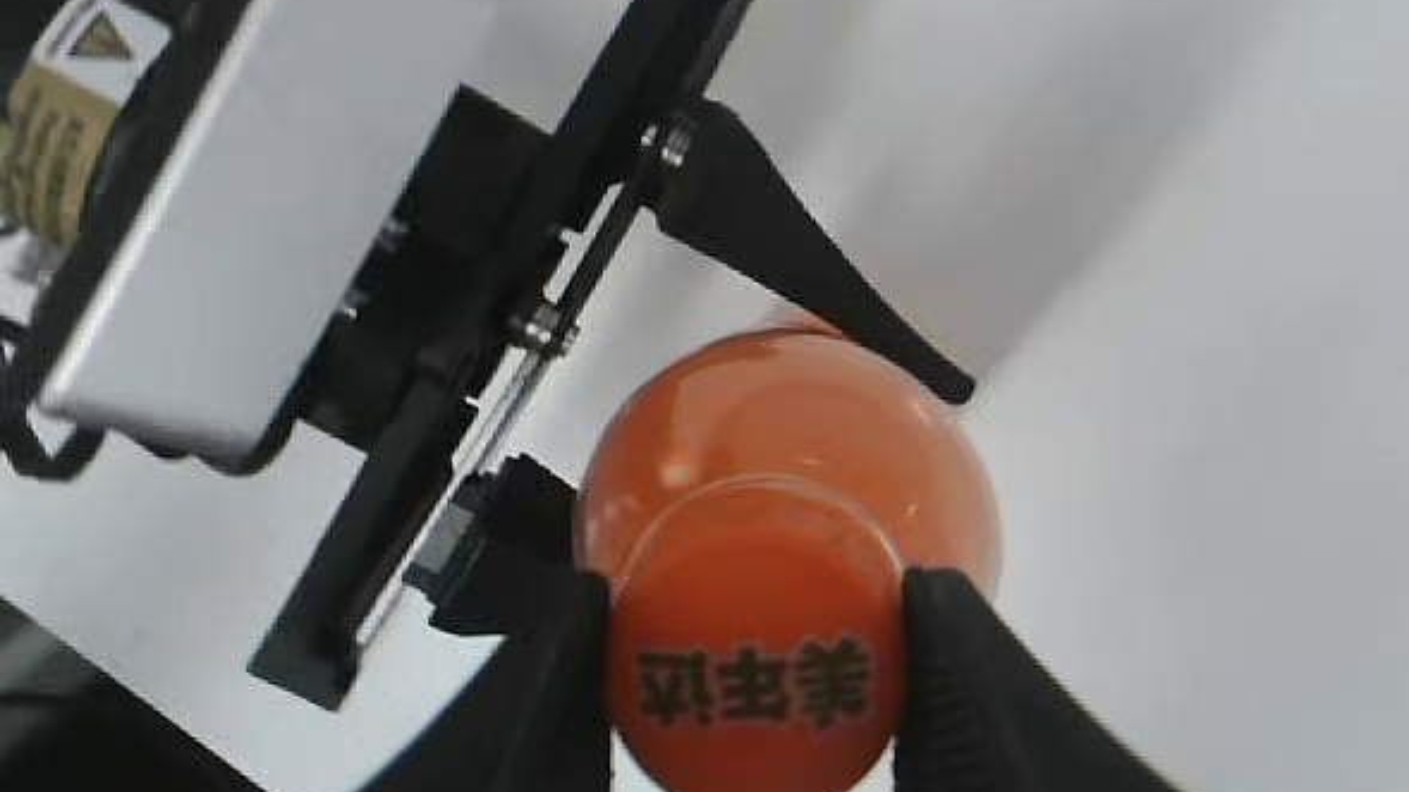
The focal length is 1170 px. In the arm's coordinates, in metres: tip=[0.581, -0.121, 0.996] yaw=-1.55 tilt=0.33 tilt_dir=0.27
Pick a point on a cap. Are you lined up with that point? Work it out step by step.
Cap: at (752, 690)
Where the gripper would land: (759, 663)
Gap right in the image ≈ 0.000 m
Gap up in the image ≈ 0.001 m
Image right, in the arm's axes = (cos(yaw), sin(yaw)) = (cos(-1.55), sin(-1.55)) = (0.021, -1.000)
Image up, in the arm's axes = (-sin(yaw), cos(yaw)) = (1.000, 0.021)
Move = gap right · image right + gap up · image up = 0.000 · (0.021, -1.000) + 0.001 · (1.000, 0.021) = (0.001, 0.000) m
New position = tip + move = (0.581, -0.121) + (0.001, 0.000) = (0.582, -0.121) m
Length of the move = √(0.001² + 0.000²) = 0.001 m
Lined up (within 0.02 m)? 0.001 < 0.02, so yes
